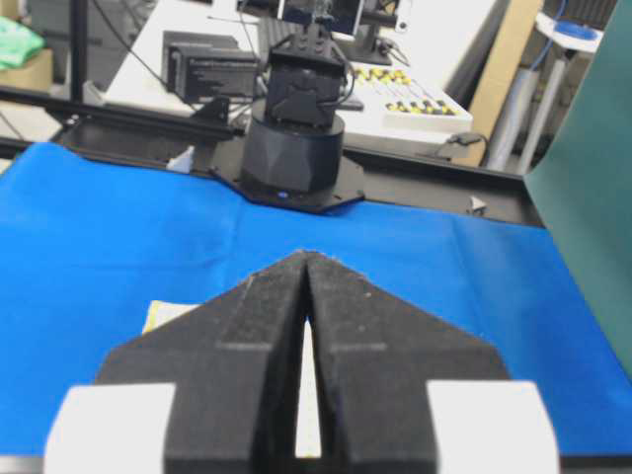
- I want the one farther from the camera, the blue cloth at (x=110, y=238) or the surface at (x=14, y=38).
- The surface at (x=14, y=38) lies farther out.
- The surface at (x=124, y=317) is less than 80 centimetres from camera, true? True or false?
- true
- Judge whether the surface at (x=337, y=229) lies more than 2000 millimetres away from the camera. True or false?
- false
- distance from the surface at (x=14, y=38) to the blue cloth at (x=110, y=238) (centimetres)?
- approx 230 centimetres
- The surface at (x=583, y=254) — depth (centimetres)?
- The camera is 72 centimetres from the surface at (x=583, y=254).
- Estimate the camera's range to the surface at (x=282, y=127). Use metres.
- Roughly 0.76 metres from the viewpoint.
